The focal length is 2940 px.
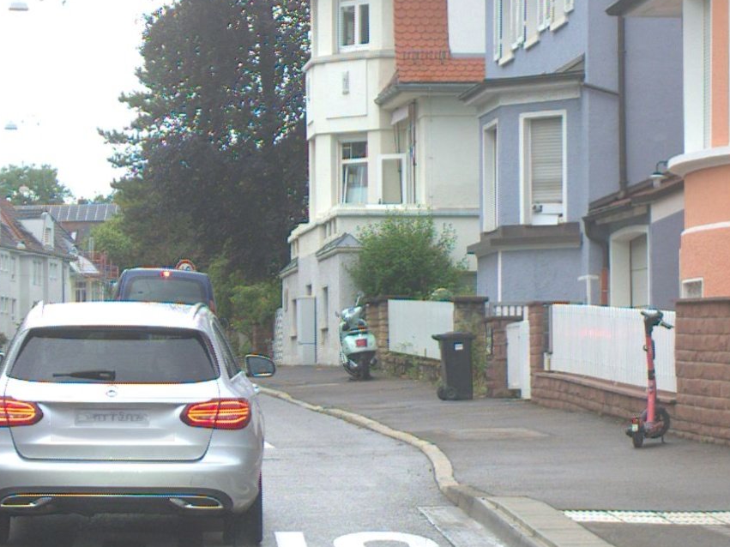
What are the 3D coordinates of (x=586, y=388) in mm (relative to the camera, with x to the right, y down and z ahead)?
(2626, 1362, 35042)

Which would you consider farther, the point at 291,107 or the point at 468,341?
the point at 291,107

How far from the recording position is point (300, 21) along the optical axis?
227 feet

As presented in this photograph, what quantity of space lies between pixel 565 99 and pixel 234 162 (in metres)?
26.0

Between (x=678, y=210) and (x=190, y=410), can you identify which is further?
(x=678, y=210)

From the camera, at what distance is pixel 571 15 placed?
46.6m

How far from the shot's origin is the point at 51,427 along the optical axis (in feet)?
53.6

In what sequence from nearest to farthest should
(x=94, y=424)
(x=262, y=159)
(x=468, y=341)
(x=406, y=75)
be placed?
1. (x=94, y=424)
2. (x=468, y=341)
3. (x=406, y=75)
4. (x=262, y=159)

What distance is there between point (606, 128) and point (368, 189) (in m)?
18.2

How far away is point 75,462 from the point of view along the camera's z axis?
53.5ft

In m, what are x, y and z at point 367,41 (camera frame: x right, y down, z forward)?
(0.06, -4.82, 61.84)

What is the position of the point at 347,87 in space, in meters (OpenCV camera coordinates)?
(-0.37, -3.85, 61.72)

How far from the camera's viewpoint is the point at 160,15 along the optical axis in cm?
7280

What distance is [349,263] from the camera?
2356 inches

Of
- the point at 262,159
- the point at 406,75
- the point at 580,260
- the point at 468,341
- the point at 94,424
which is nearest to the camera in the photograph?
the point at 94,424

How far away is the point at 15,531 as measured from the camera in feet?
55.8

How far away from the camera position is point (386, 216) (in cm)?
5781

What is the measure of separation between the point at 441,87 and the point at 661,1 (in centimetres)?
2074

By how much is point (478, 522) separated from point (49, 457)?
12.4 ft

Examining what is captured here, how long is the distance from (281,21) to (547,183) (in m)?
25.1

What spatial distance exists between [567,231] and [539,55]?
6309 millimetres

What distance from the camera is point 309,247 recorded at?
69420 mm

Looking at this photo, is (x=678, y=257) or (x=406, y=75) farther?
(x=406, y=75)
